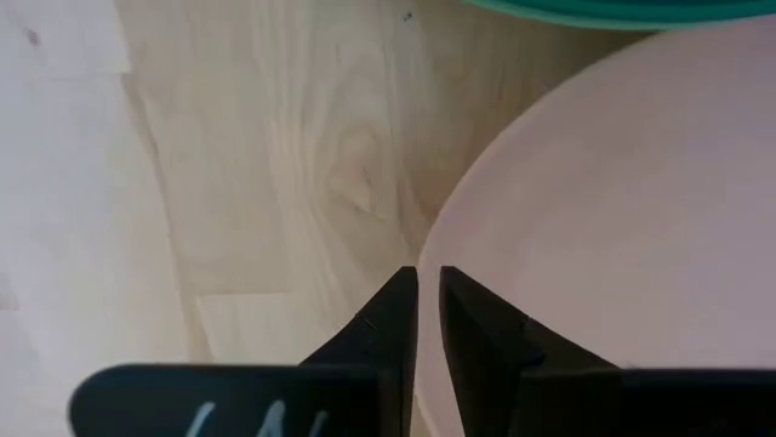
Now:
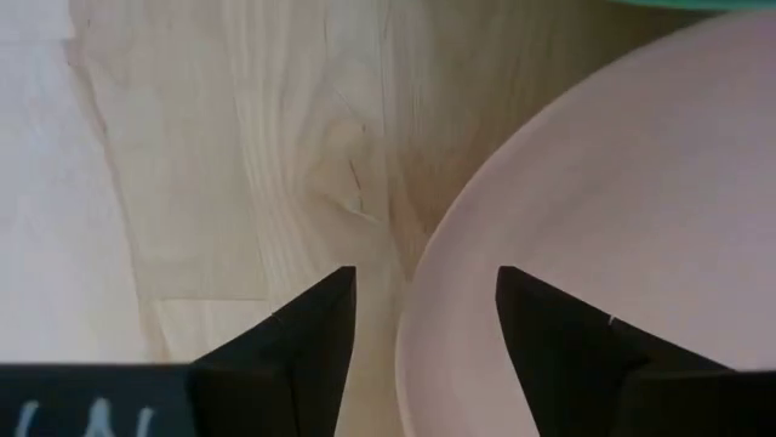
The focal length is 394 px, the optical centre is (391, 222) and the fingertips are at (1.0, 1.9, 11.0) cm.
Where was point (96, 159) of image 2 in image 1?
[147, 175]
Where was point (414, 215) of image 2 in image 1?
[419, 213]
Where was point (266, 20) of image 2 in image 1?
[288, 46]
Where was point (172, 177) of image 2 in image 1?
[212, 187]
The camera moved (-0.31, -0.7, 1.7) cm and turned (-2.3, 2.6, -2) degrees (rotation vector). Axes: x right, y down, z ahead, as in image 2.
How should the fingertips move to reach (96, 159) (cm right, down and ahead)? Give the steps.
In image 1: (147, 175)
Lens distortion: small
Corrected for the turn = (147, 175) rotated by (2.3, -2.6, 2) degrees = (122, 148)
Parallax in x = 122 - 96 = 26 px
Pixels from centre = 122 - 391 = -269 px
Depth = (focal length * move right - pixels from centre * move ahead) / parallax = (394 * (-0.31) - (-269) * 1.7) / 26 = (-122.14 - (-457.3)) / 26 = 335.16 / 26 = 12.9 cm
Right of the camera = (x - centre x) * depth / focal length = (96 - 391) * 12.9 / 394 = -9.7 cm
Down from the camera = (y - centre y) * depth / focal length = (159 - 222) * 12.9 / 394 = -2.1 cm
Offset = (right, down, depth) - fingertips = (-9.7, -2.1, 12.9) - (1.0, 1.9, 11.0) = (-10.7, -4.0, 1.9) cm
If I closed now, would that point be between the fingertips? no
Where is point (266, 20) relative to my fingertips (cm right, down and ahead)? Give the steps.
In image 1: (288, 46)
Lens distortion: small
Corrected for the turn = (288, 46) rotated by (2.3, -2.6, 2) degrees = (273, 20)
Parallax in x = 273 - 266 = 7 px, too small to triangulate
Estimated depth ~ 11.2 cm
Right of the camera = (x - centre x) * depth / focal length = (266 - 391) * 11.2 / 394 = -3.6 cm
Down from the camera = (y - centre y) * depth / focal length = (20 - 222) * 11.2 / 394 = -5.7 cm
Offset = (right, down, depth) - fingertips = (-3.6, -5.7, 11.2) - (1.0, 1.9, 11.0) = (-4.6, -7.6, 0.2) cm
If I closed now, would that point be between the fingertips? no
